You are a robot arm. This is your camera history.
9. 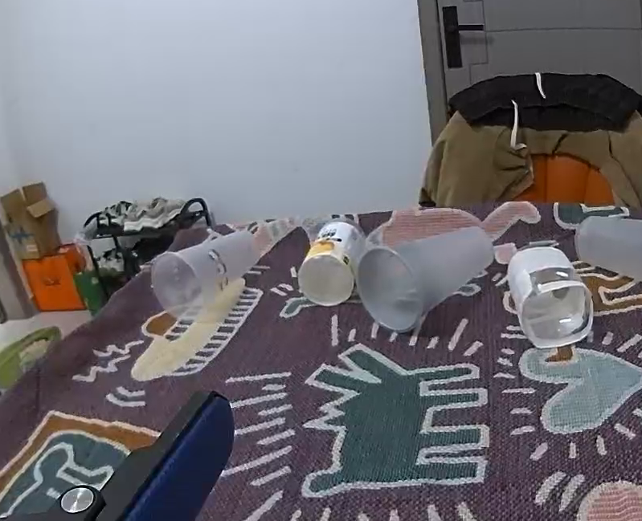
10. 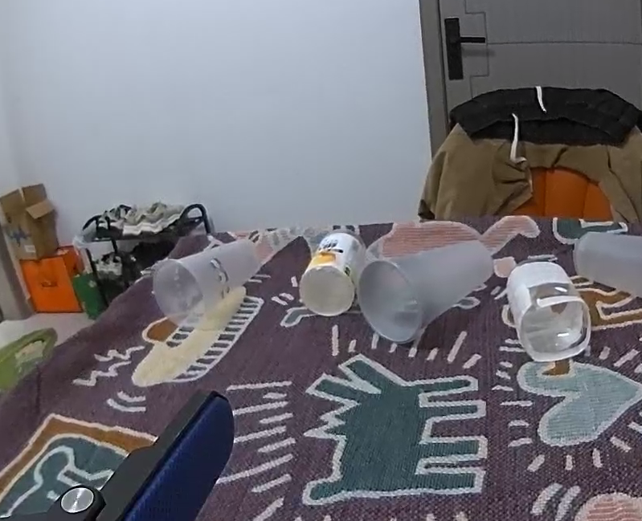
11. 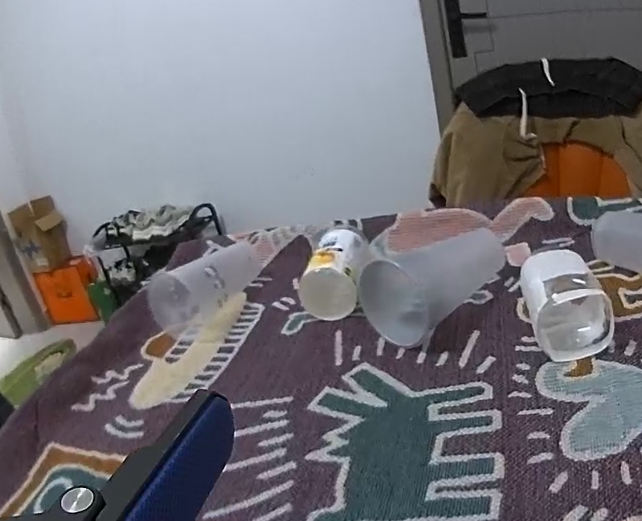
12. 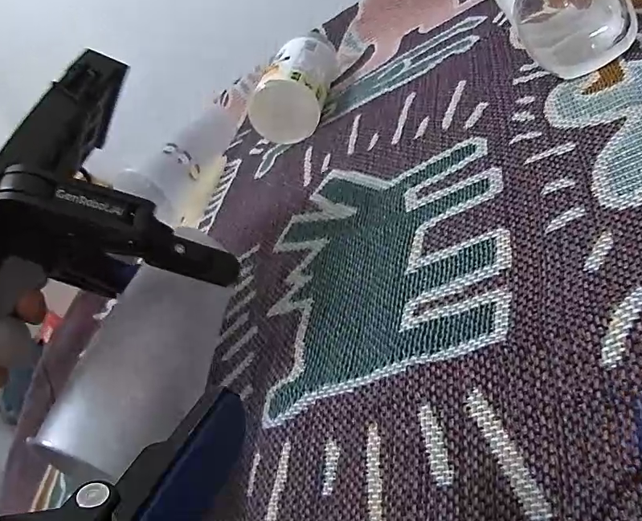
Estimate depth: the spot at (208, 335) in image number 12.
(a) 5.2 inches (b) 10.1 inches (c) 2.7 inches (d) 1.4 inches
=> (b)
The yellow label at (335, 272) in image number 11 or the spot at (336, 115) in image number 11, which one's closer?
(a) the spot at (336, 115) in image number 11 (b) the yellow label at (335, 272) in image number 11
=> (b)
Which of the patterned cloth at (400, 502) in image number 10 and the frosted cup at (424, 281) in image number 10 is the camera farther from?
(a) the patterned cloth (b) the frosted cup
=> (b)
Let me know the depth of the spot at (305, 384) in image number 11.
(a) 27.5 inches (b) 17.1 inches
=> (b)
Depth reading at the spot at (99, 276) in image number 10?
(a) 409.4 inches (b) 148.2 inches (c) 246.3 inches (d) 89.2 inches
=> (d)
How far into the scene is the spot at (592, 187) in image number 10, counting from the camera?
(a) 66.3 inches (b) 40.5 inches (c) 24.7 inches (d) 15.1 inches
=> (b)
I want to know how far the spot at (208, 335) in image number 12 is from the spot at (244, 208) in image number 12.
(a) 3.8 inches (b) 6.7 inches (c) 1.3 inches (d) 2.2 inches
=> (b)
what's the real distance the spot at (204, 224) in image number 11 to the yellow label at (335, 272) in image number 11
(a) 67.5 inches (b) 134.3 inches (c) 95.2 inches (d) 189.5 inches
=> (a)
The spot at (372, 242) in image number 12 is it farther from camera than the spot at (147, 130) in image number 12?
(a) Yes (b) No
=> (b)
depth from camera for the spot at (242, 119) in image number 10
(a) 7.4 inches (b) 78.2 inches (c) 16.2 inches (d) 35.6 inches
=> (b)
